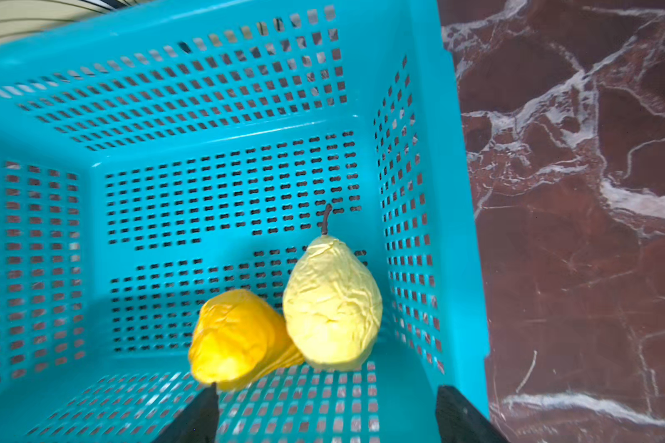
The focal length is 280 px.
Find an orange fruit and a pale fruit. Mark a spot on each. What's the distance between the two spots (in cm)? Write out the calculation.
Orange fruit: at (236, 337), depth: about 18.9 cm
Pale fruit: at (331, 303), depth: about 18.0 cm
Difference in the image plane: about 6.8 cm
Depth difference = 18.9 - 18.0 = 0.9 cm
Distance = sqrt(difference in the image plane^2 + depth difference^2) = sqrt(6.8^2 + 0.9^2) = 6.9 cm
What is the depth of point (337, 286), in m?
0.185
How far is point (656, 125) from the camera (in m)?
0.216
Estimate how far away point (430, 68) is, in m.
0.139
